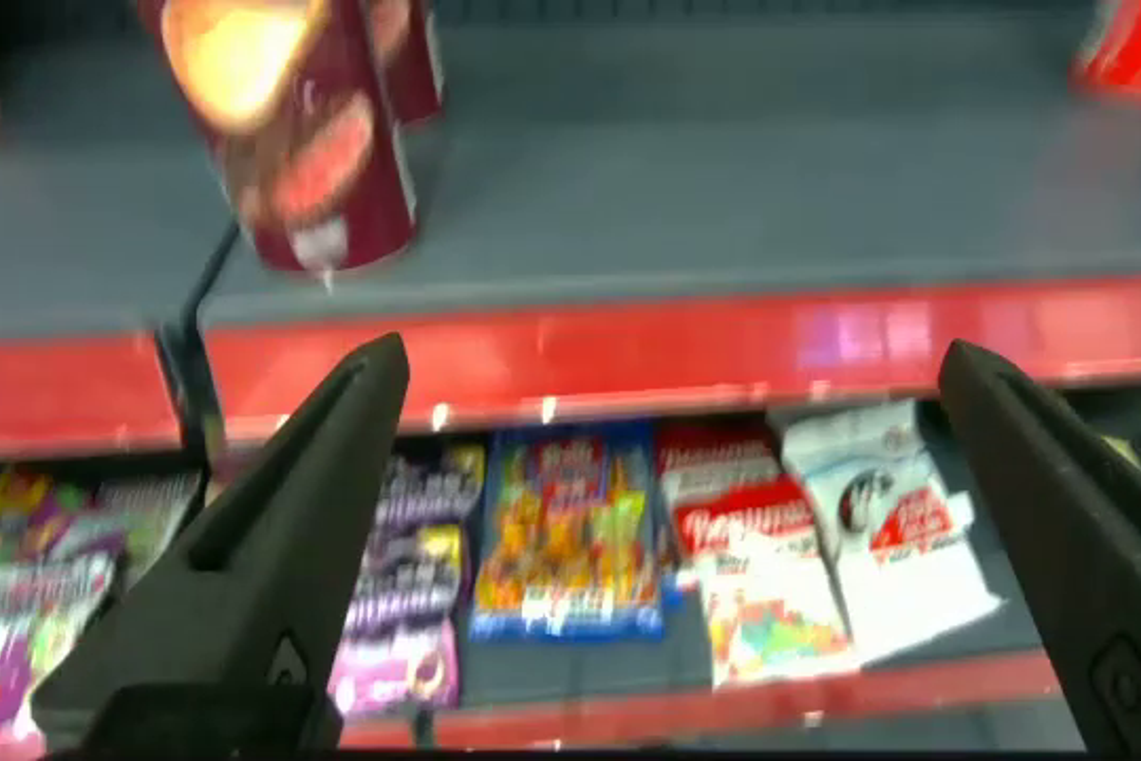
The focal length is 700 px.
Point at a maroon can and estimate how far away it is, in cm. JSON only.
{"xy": [269, 56], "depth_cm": 21.0}
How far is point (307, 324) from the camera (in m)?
0.253
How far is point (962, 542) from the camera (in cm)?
62.5
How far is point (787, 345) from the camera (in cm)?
26.6
